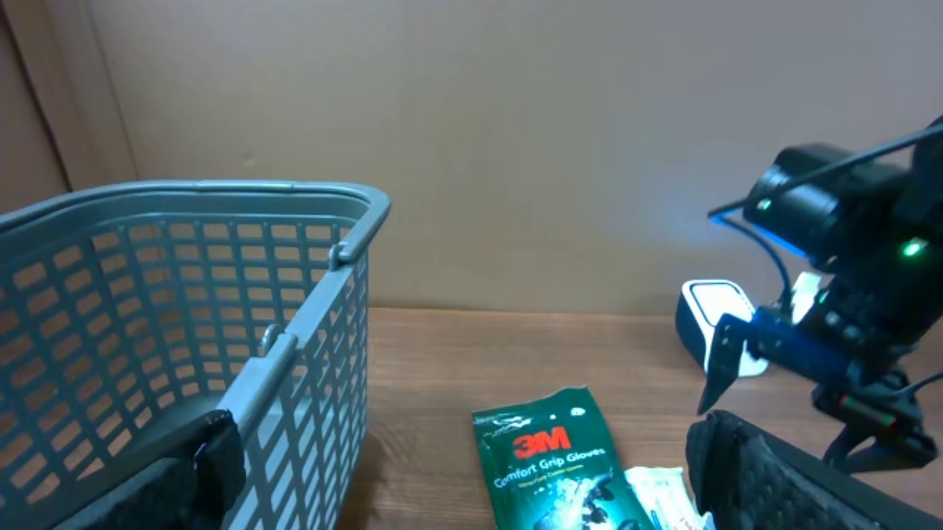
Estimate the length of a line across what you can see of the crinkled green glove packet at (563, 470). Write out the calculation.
True size ≈ 12.6 cm
Endpoints: (489, 490), (616, 457)
Apparent size = √((616 − 489)² + (490 − 457)²) = 131 px
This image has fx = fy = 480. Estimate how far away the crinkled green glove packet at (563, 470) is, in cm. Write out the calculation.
Distance = focal length × true size ÷ apparent size = 480 × 12.6 ÷ 131 = 46.2 cm
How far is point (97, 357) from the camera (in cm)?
43.9
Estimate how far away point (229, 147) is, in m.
0.709
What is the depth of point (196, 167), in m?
0.726
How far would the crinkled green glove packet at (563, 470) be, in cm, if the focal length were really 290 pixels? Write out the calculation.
Distance = focal length × true size ÷ apparent size = 290 × 12.6 ÷ 131 = 27.9 cm
